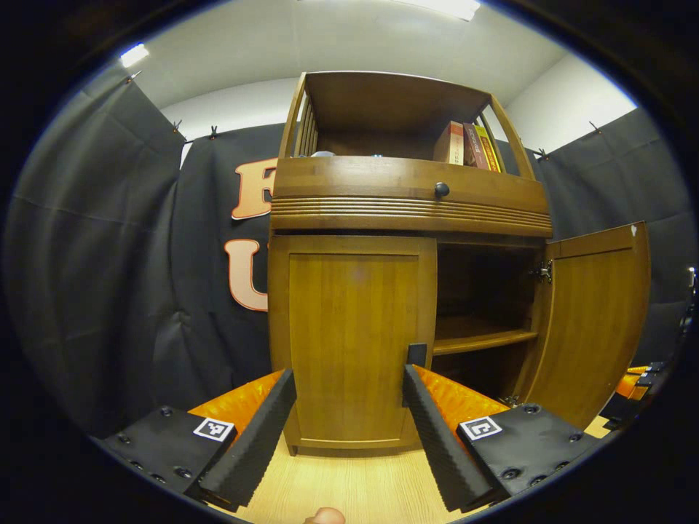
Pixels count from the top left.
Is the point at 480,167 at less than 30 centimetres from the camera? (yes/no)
No
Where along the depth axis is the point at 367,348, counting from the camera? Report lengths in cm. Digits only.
36.8
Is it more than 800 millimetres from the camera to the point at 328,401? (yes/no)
No
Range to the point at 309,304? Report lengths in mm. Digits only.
366
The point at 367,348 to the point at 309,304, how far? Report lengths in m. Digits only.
0.129
